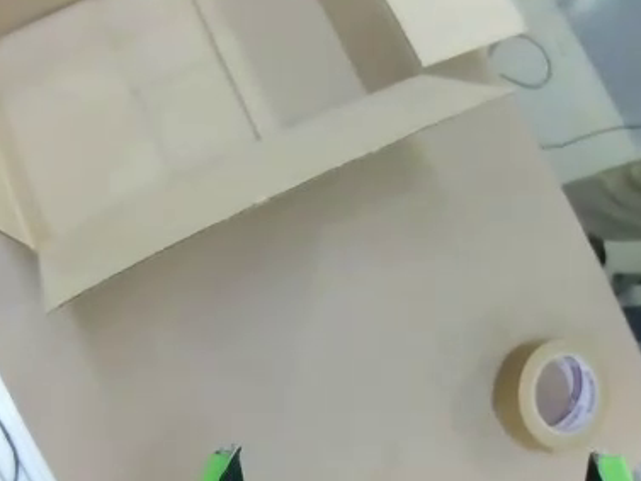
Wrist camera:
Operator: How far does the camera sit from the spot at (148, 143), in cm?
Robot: 56.0 cm
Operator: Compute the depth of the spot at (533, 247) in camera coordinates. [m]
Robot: 0.631 m
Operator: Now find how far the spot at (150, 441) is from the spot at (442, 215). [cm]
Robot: 35.5 cm
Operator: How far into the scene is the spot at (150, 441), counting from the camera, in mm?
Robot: 509 mm
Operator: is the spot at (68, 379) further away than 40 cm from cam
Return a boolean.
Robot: true
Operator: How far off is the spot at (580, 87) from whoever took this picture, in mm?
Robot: 1816 mm
